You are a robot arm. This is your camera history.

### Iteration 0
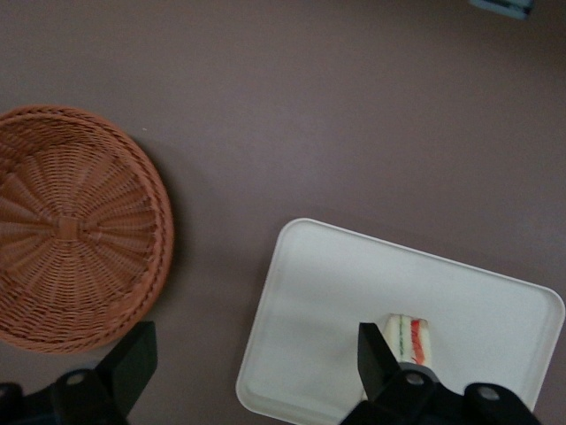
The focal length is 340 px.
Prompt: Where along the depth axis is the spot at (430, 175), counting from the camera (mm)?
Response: 438 mm.


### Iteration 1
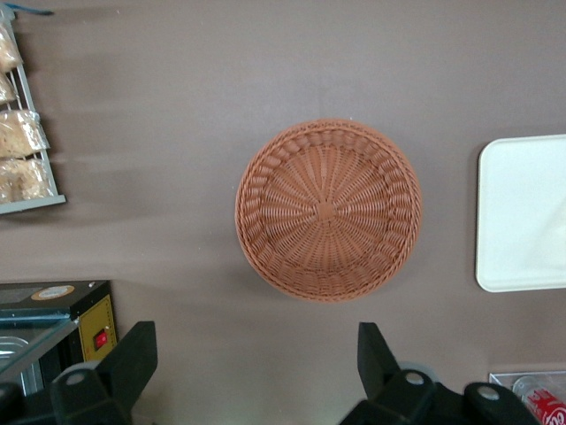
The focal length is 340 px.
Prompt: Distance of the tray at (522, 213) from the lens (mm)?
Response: 587 mm.

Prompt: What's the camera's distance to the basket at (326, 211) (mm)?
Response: 579 mm.

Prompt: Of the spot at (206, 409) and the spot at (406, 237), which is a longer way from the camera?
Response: The spot at (206, 409).

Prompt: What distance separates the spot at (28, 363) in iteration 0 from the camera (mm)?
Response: 464 mm.

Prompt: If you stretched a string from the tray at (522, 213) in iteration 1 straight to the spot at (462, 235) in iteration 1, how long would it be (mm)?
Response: 107 mm.

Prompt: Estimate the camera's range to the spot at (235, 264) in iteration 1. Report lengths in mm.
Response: 614 mm.

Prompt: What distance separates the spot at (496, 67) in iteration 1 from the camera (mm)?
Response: 548 mm.

